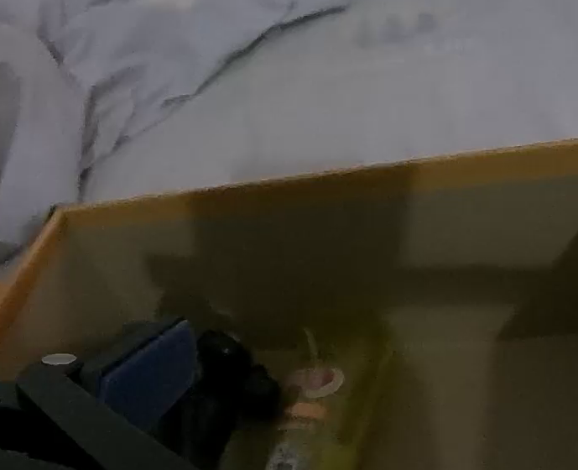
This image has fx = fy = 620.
Range to the point at (528, 257)? Answer in a sentence. -> Its depth is about 25.1 cm.
Range to the point at (423, 466)? Answer in a sentence. -> Its depth is about 26.1 cm.
Range to the point at (266, 234)? Answer in a sentence. -> Its depth is about 28.2 cm.
Range to the point at (367, 307)? Answer in a sentence. -> Its depth is about 29.8 cm.
Range to the point at (166, 340)? Answer in a sentence. -> Its depth is about 12.6 cm.
Range to the point at (397, 188)? Answer in a sentence. -> Its depth is about 24.4 cm.
What's the spatial distance between the point at (166, 340) and the point at (367, 307)? Tell me briefly. -> Around 18.4 cm.
